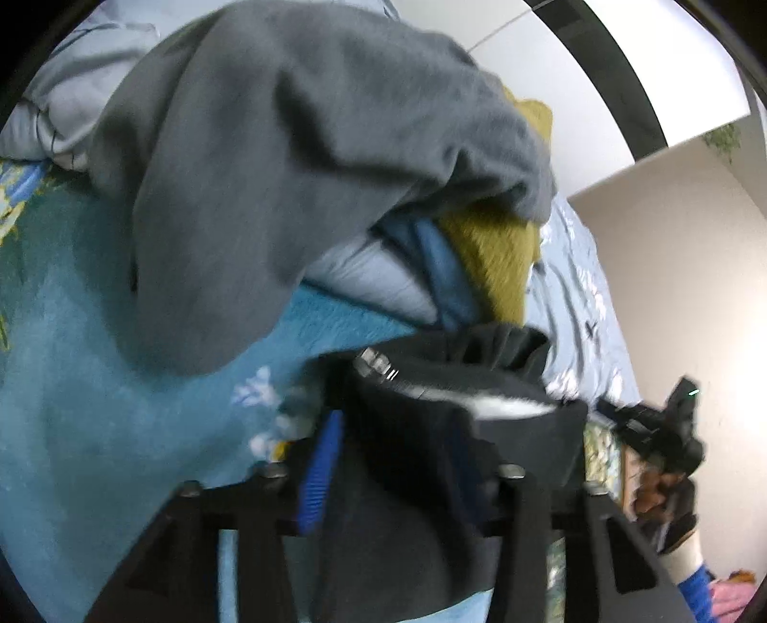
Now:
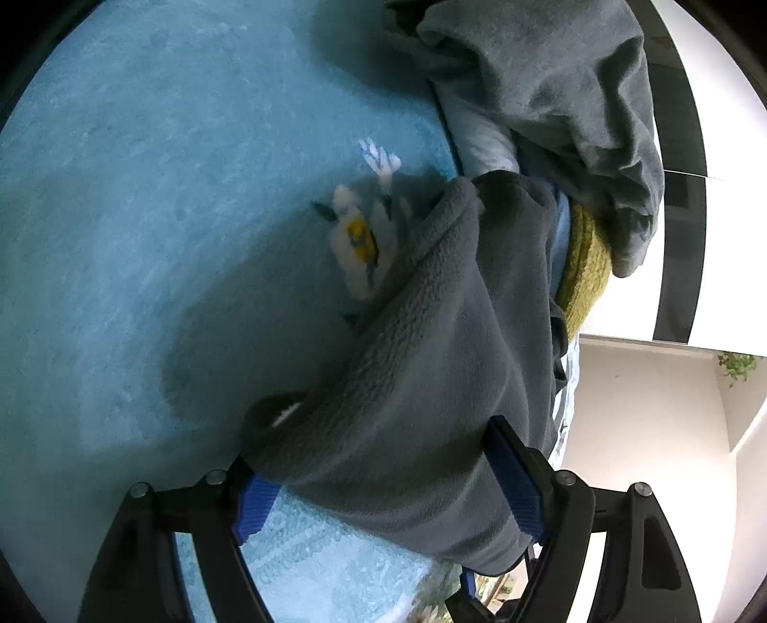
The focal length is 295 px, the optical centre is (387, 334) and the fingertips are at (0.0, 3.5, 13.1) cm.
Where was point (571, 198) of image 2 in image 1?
[434, 219]
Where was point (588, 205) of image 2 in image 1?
[454, 210]
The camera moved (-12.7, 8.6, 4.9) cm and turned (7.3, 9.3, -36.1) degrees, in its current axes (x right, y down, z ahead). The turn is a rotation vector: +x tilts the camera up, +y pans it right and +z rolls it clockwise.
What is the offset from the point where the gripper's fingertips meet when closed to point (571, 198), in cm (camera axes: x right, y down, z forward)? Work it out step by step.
Match in image 1: (434, 219)
Lens distortion: too large to triangulate
Estimated depth ≈ 20.3 cm
Right of the camera ≈ 16.3 cm
Down from the camera ≈ -12.0 cm
Offset = (right, down, depth) − fingertips = (16.3, -12.0, 20.3) − (0.0, 3.5, 13.1) = (16.3, -15.5, 7.2) cm
If I closed now, would that point be between the fingertips? no
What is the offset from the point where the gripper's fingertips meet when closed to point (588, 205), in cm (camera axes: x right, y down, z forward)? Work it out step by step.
Match in image 1: (454, 210)
Lens distortion: too large to triangulate
Estimated depth ≈ 19.8 cm
Right of the camera ≈ 17.9 cm
Down from the camera ≈ -11.4 cm
Offset = (right, down, depth) − fingertips = (17.9, -11.4, 19.8) − (0.0, 3.5, 13.1) = (17.9, -14.9, 6.7) cm
If I closed now, would that point be between the fingertips? no
